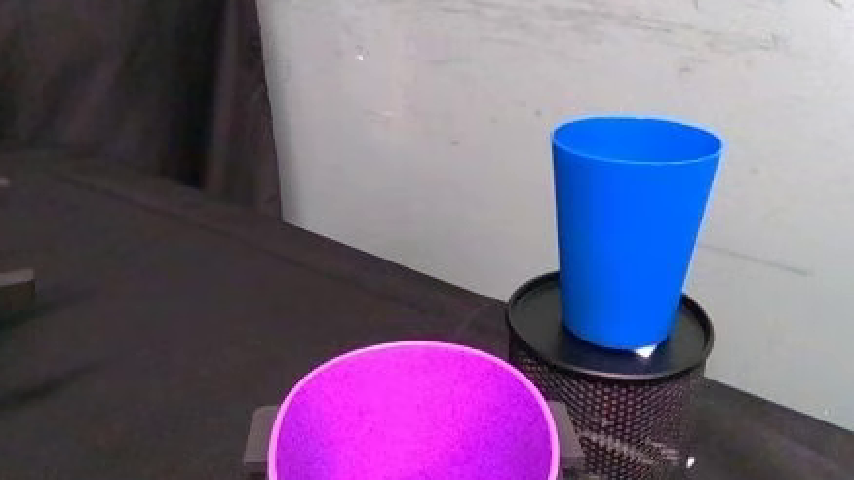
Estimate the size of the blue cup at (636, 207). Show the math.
True size: about 9.8 cm
Edges: (636, 118), (636, 348)
Size in the image = 348 - 118 = 230 px
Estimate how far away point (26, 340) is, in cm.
50.1
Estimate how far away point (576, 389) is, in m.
0.30
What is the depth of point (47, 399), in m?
0.44
